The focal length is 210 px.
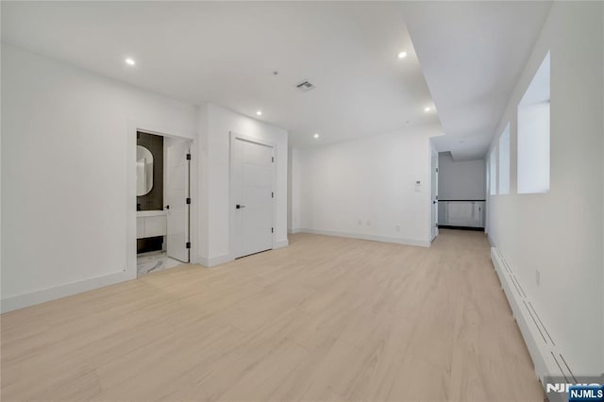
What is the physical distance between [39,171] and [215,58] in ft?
7.20

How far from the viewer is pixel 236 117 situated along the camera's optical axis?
3828mm

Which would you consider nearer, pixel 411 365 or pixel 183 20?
pixel 411 365

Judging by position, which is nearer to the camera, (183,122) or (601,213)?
(601,213)

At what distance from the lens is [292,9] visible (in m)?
1.71

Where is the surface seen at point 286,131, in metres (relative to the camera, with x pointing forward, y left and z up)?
(4.90, 0.36, 1.59)

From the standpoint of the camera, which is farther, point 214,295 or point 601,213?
point 214,295

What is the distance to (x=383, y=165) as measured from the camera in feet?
17.1

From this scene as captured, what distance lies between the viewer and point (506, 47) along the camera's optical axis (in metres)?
1.80

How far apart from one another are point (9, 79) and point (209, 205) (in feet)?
7.55

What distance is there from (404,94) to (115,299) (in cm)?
448

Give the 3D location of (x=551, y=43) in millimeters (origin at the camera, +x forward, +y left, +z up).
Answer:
(1418, -1658, 1044)

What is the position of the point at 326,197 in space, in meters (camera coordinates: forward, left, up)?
(6.26, -0.71, 0.10)

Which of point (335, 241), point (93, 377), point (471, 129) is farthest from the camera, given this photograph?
point (335, 241)

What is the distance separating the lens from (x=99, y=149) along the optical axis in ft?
8.56

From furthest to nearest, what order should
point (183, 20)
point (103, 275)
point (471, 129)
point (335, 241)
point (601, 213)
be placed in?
1. point (335, 241)
2. point (471, 129)
3. point (103, 275)
4. point (183, 20)
5. point (601, 213)

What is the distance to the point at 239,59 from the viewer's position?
7.66 ft

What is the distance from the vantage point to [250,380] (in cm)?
125

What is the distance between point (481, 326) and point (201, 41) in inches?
141

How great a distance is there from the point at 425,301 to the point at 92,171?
159 inches

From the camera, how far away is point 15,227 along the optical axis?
2104mm

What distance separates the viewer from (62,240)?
2.37 m

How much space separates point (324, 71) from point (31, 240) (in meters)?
3.64
